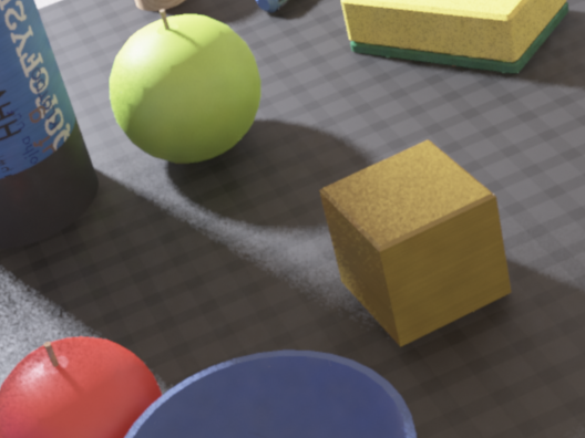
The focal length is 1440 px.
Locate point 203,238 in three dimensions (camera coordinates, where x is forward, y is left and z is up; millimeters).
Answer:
(667, 41, -9)

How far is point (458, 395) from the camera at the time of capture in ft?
1.81

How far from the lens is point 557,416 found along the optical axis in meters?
0.53

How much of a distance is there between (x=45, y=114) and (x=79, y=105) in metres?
0.12

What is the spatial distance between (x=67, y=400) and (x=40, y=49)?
213mm

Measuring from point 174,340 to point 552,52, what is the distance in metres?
0.25

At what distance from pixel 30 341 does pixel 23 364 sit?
10.5 cm

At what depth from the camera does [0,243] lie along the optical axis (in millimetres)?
693

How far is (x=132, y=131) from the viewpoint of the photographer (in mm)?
693

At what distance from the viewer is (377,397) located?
1.654 ft

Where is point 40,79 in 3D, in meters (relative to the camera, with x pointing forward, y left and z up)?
(0.663, 0.116, 0.065)

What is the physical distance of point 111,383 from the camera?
0.52m

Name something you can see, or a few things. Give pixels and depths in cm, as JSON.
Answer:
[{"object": "block", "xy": [417, 241], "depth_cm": 55.5}, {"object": "sponge", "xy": [455, 16], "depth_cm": 71.9}]

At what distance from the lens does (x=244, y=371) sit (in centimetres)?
52.5

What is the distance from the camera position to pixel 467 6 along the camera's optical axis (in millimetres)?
719
